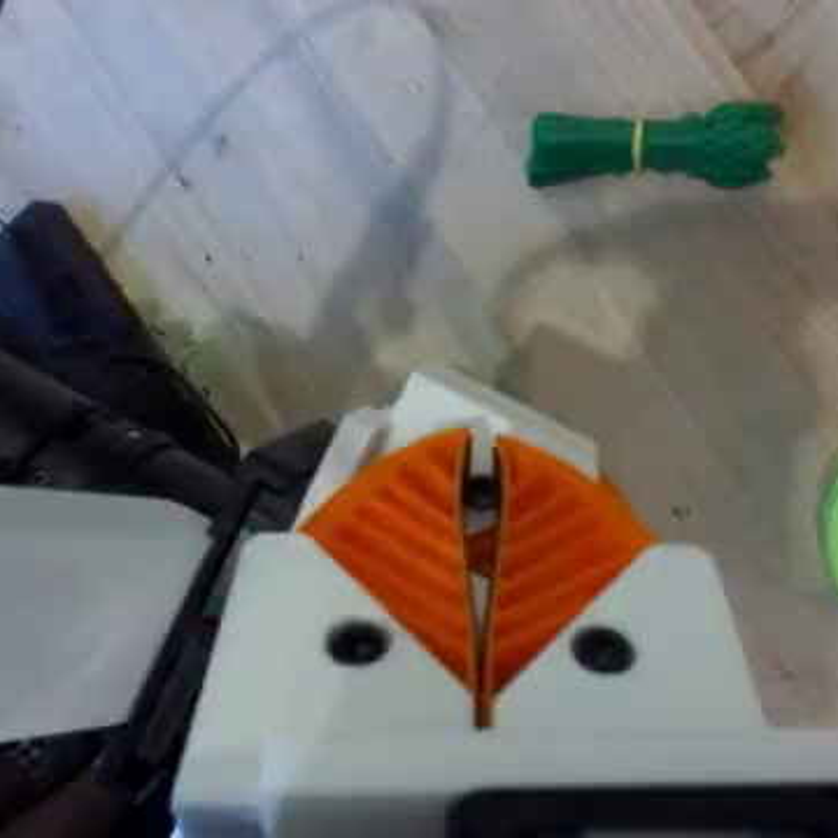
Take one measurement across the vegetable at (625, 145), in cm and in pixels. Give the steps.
Physical size ≈ 9.6 cm
Endpoints: (527, 145), (783, 145)
Size in pixels = 783 - 527 = 256 px
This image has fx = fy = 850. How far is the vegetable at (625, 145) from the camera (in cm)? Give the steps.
Distance from the camera = focal length · physical size / size in pixels = 850 · 9.6 / 256 = 31.9 cm
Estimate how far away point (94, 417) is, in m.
0.241
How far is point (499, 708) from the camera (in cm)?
10.8
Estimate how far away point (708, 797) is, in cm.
9.0
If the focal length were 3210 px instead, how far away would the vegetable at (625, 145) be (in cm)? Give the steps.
Distance from the camera = focal length · physical size / size in pixels = 3210 · 9.6 / 256 = 120.4 cm
